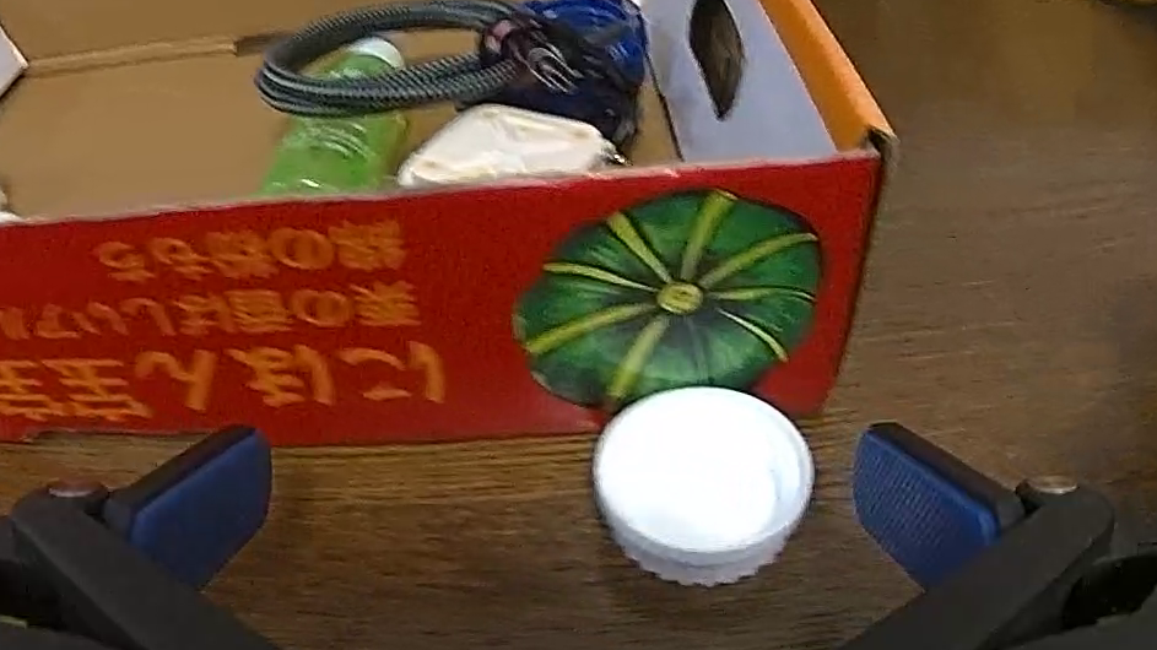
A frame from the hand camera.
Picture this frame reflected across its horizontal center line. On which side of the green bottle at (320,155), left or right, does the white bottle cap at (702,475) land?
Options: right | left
right

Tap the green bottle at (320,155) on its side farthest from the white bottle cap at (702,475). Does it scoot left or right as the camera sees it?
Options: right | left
right

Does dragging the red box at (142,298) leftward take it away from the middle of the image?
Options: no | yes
yes

